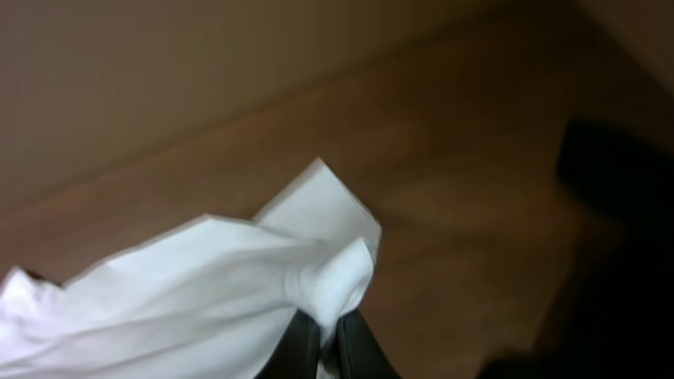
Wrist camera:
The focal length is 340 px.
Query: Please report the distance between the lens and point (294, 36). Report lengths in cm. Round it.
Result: 51 cm
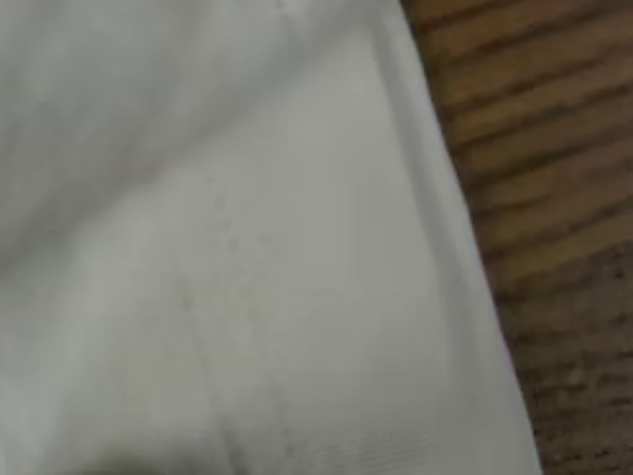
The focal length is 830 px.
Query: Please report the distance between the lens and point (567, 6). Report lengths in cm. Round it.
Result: 9 cm
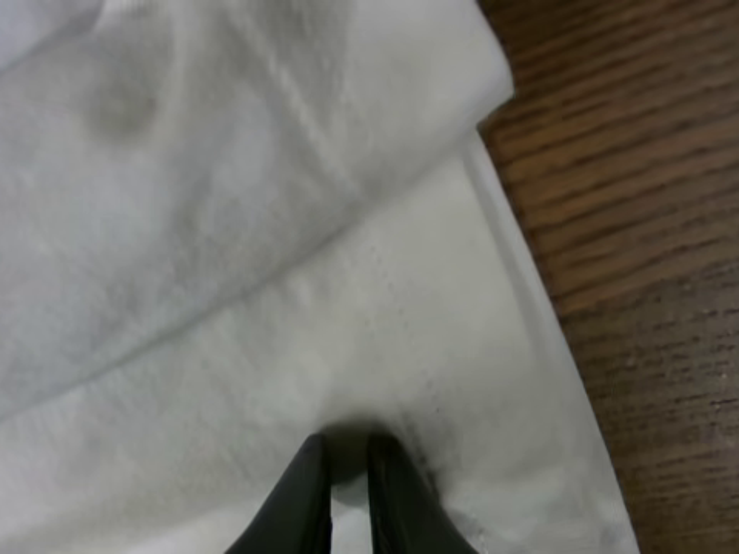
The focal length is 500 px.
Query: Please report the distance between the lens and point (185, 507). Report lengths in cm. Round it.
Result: 11 cm
